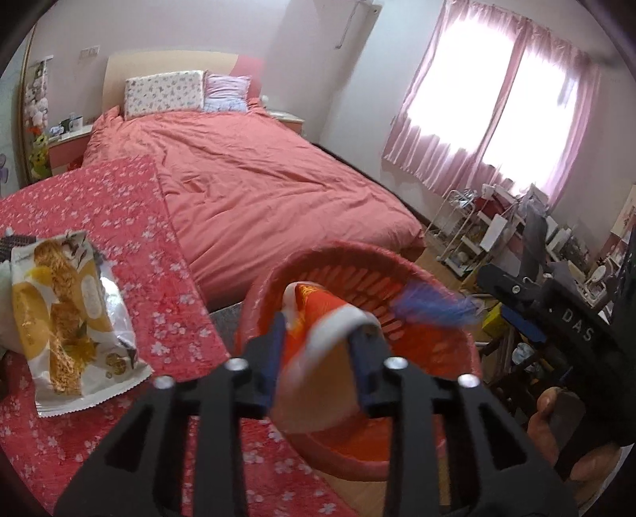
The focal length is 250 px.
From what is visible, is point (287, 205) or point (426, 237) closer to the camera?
point (287, 205)

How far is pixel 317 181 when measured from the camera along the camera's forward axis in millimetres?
1025

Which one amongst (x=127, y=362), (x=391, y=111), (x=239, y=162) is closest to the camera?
(x=127, y=362)

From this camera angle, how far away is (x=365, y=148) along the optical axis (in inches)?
96.99

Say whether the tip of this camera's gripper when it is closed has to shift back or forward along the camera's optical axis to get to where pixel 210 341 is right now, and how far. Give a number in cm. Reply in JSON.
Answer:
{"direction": "forward", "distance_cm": 2.4}

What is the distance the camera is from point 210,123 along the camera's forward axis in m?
1.306

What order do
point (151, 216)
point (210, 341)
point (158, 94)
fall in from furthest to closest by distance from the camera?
1. point (158, 94)
2. point (151, 216)
3. point (210, 341)

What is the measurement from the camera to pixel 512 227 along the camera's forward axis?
1.255 meters

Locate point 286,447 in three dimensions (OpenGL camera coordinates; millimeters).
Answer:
(-19, -116, -117)

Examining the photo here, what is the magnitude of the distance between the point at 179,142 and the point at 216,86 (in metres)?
0.958

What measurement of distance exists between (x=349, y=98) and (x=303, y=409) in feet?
9.911

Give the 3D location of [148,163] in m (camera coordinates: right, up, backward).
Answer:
(-0.271, 0.154, -0.301)

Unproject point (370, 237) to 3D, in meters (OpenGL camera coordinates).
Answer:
(0.180, 0.077, -0.833)

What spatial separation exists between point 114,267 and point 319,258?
0.222m

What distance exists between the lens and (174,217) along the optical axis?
561 millimetres

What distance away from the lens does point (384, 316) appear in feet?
1.152

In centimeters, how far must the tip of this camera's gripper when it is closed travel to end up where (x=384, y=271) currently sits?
21.1

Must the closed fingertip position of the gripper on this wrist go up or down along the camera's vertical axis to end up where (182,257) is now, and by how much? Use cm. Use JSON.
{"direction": "up", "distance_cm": 3.7}

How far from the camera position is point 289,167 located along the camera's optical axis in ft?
3.475

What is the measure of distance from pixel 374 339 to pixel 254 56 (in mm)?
2492

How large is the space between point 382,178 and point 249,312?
2.536m

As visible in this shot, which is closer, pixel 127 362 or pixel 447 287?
pixel 127 362

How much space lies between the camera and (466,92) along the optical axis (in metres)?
1.451

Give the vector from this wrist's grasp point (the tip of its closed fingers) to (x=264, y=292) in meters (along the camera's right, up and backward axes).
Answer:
(-0.048, 0.005, -0.085)

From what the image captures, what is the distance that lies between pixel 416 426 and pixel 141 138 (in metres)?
1.457

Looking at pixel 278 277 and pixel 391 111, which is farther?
pixel 391 111

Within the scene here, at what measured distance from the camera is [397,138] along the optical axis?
2.106 meters
